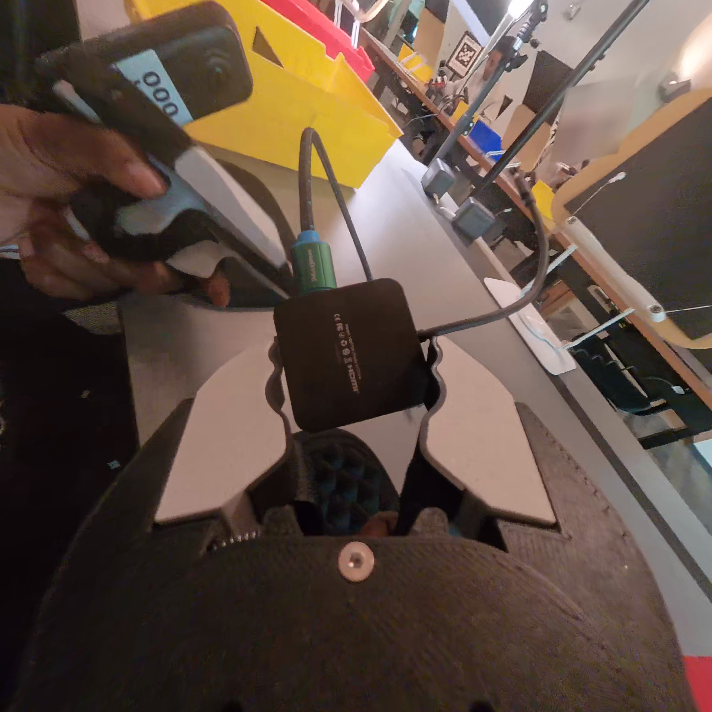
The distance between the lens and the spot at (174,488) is 6.5 cm.
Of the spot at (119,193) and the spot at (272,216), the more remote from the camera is the spot at (272,216).
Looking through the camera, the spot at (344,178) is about 46.9 cm away.
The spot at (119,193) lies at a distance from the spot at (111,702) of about 17.0 cm.
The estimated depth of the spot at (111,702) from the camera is 3.7 cm.
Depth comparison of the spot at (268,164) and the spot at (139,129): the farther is the spot at (268,164).
